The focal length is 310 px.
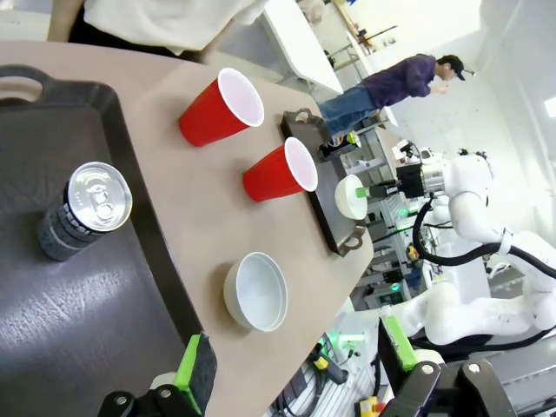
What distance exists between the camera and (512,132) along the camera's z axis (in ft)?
13.177

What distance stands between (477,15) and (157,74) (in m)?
5.205

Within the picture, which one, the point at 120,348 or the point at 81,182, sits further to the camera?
the point at 120,348

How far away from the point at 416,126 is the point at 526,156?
6.430ft

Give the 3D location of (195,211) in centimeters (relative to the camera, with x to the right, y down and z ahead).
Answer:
(-12.4, -2.0, 42.7)

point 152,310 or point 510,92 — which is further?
point 510,92

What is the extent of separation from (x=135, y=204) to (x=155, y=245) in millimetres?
52

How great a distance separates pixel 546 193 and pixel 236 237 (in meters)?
5.152

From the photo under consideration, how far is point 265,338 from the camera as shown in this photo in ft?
1.620

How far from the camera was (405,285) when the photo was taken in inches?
130.77

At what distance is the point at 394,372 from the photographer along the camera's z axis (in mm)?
101

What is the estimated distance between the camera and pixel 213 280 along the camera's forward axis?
0.426m

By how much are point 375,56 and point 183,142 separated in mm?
4979

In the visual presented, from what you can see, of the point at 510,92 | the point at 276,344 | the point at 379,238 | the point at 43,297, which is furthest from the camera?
the point at 510,92

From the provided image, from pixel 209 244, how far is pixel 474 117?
534.0 cm

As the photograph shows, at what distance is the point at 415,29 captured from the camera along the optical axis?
3.900 m

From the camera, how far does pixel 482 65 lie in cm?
400.4

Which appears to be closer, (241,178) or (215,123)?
(215,123)

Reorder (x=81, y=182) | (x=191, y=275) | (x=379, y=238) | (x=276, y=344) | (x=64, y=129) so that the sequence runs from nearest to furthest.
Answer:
1. (x=81, y=182)
2. (x=64, y=129)
3. (x=191, y=275)
4. (x=276, y=344)
5. (x=379, y=238)

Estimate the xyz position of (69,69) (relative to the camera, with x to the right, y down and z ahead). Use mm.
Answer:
(-257, -187, 278)

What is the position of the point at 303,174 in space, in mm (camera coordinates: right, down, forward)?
(31, -84, 503)

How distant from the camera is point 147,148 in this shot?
37.2cm

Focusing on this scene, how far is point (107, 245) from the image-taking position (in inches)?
11.58
